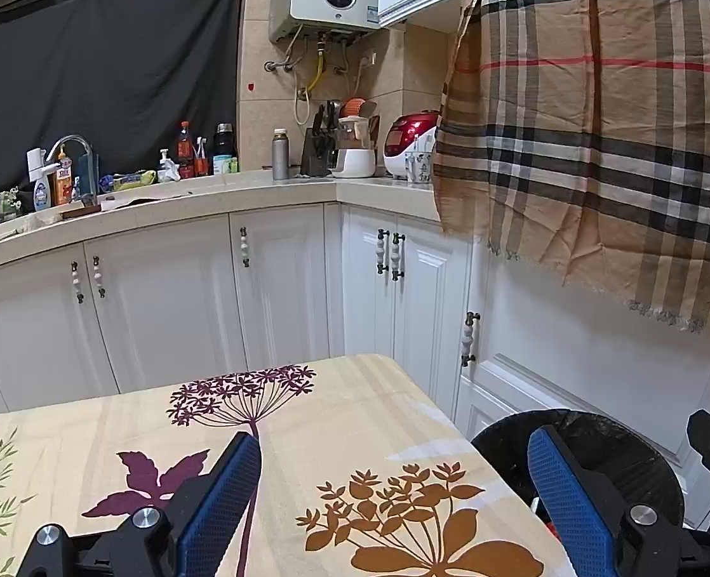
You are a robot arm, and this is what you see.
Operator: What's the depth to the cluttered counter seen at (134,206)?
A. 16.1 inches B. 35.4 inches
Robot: B. 35.4 inches
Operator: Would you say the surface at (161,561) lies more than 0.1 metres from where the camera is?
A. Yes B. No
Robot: B. No
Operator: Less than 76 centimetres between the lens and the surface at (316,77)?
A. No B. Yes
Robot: A. No
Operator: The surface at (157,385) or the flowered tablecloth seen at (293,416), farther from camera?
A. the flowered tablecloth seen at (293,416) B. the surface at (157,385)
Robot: B. the surface at (157,385)
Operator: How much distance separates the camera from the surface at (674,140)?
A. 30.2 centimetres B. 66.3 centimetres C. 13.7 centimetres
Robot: A. 30.2 centimetres
